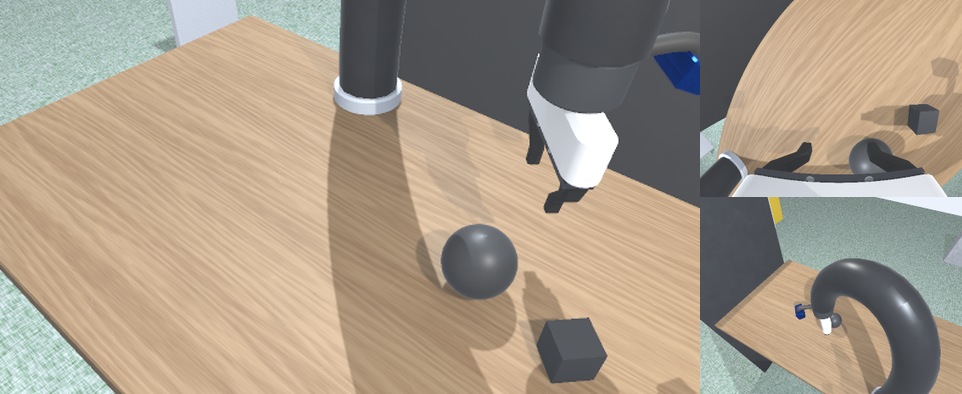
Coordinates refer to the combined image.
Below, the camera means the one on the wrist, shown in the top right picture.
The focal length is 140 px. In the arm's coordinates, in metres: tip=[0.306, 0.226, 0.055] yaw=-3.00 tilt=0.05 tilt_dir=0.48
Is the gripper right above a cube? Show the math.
Cube: pixel (922, 119)
Spot straight below the gripper: (841, 116)
Gap right in the image ≈ 0.114 m
Gap up in the image ≈ 0.011 m, ignoring height (the point only appears below the landing spot because of the viewpoint)
Image right, in the arm's axes = (cos(yaw), sin(yaw)) = (cos(-3.00), sin(-3.00)) = (-0.990, -0.141)
Image up, in the arm's axes = (-sin(yaw), cos(yaw)) = (0.141, -0.990)
Move = gap right × image right + gap up × image up = 0.114 × (-0.990, -0.141) + 0.011 × (0.141, -0.990) = (-0.111, -0.027) m
Target = tip + move = (0.306, 0.226) + (-0.111, -0.027) = (0.195, 0.199) m
Length of the move = √((-0.111)² + (-0.027)²) = 0.114 m
Lined up (within 0.02 m)? 0.114 ≥ 0.02, so no
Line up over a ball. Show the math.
Ball: pixel (862, 159)
Spot straight below the gripper: (841, 116)
Gap right in the image ≈ 0.028 m
Gap up in the image ≈ -0.037 m
Image right, in the arm's axes = (cos(yaw), sin(yaw)) = (cos(-3.00), sin(-3.00)) = (-0.990, -0.141)
Image up, in the arm's axes = (-sin(yaw), cos(yaw)) = (0.141, -0.990)
Move = gap right × image right + gap up × image up = 0.028 × (-0.990, -0.141) + (-0.037) × (0.141, -0.990) = (-0.033, 0.033) m
Target = tip + move = (0.306, 0.226) + (-0.033, 0.033) = (0.273, 0.259) m
Length of the move = √((-0.033)² + 0.033²) = 0.047 m
Lined up before the move (within 0.02 m)? 0.047 ≥ 0.02, so no
